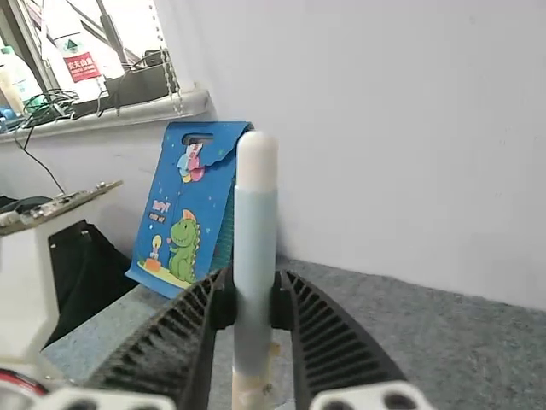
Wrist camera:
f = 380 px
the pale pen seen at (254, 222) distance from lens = 106 mm
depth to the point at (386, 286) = 486 mm
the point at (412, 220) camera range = 449 mm
